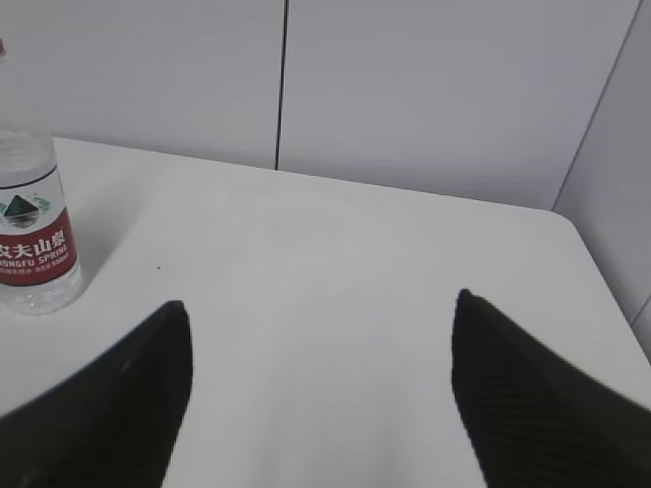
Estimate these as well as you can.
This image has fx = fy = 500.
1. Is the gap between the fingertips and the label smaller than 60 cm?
Yes
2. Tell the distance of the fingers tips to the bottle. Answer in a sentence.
The fingertips are 32.7 cm from the bottle.
